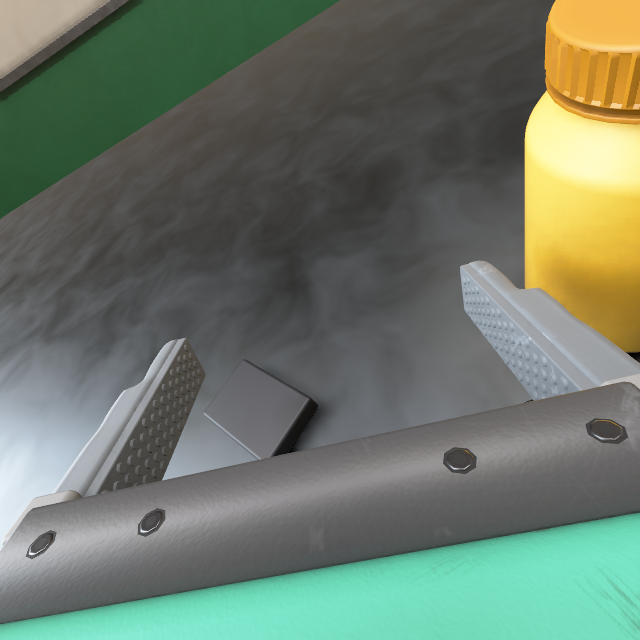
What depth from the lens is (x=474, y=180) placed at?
24.8 cm

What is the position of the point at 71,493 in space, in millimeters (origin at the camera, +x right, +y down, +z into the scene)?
(-58, 40, 88)

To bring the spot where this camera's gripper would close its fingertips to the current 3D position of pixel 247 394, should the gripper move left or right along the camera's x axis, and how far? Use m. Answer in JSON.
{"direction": "left", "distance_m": 0.042}

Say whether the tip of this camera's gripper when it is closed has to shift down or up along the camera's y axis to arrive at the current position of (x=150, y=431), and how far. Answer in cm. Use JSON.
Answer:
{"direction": "down", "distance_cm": 3.3}

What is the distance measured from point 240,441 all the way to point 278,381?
37 mm

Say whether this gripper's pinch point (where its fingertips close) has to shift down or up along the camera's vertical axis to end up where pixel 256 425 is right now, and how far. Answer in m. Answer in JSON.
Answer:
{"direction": "down", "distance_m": 0.054}

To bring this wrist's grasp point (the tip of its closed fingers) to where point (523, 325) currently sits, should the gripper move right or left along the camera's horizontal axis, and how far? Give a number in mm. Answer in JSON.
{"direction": "right", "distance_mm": 53}

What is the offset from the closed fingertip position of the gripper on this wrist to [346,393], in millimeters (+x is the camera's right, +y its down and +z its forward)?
(13, 38, 47)

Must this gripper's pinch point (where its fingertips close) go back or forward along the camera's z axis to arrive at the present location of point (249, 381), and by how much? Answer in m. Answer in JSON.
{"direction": "forward", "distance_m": 0.063}

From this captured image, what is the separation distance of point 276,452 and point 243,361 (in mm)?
63

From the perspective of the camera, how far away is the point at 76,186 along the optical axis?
0.61m

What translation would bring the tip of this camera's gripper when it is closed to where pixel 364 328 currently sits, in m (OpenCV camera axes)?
(0.024, 0.003, 0.066)

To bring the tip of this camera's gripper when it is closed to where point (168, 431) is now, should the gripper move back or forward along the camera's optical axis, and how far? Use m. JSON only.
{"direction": "back", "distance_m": 0.027}

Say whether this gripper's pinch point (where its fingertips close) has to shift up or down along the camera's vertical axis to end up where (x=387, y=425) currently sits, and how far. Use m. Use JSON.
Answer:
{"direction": "down", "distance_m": 0.049}

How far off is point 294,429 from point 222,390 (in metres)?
0.06

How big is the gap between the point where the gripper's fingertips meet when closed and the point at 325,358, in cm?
6.8

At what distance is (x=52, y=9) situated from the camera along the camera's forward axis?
2.56 metres

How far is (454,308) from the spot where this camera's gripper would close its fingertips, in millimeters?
86

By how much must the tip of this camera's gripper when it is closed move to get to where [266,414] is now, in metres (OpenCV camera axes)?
(-0.030, 0.048, 0.046)

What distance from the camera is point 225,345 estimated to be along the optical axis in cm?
25.8
